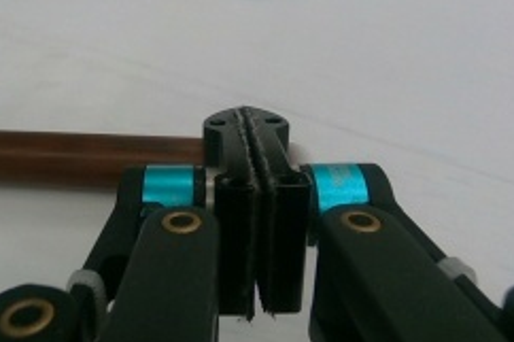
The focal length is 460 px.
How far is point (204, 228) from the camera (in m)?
0.068
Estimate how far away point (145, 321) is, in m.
0.051
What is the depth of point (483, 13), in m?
0.193
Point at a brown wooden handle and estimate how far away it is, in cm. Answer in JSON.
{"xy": [52, 156], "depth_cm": 14.6}
